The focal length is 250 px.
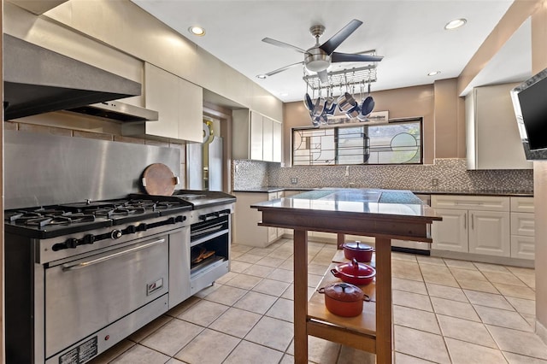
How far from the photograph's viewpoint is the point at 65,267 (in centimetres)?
133

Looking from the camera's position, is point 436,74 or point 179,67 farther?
point 436,74

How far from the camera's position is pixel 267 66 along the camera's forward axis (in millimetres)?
3389

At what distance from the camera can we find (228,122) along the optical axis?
13.1 feet

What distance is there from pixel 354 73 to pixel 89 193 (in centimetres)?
313

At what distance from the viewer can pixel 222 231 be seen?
2.58m

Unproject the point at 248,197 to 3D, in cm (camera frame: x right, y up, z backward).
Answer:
(-40, -25, -397)

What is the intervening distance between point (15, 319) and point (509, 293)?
3.87 meters

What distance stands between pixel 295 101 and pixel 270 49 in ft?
7.03

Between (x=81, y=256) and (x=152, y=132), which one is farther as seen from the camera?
(x=152, y=132)

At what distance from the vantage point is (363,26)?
8.07 feet

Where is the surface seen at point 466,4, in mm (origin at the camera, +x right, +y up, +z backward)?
(1653, 1521, -2154)

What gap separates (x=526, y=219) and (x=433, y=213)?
9.71ft

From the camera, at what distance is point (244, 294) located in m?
2.45

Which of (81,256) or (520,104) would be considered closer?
(81,256)

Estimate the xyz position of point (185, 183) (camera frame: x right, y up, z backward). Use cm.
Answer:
(-107, -2, -308)

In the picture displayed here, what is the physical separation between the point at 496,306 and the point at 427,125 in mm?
2811

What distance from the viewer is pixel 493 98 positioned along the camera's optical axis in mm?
3287

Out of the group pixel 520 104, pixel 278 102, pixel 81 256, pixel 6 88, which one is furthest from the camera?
pixel 278 102

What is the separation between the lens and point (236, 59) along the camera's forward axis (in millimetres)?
3184

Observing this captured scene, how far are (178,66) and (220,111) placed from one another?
1.25 meters

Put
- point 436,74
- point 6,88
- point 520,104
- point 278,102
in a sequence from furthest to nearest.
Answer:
point 278,102
point 436,74
point 520,104
point 6,88

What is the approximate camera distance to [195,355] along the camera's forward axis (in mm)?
1627
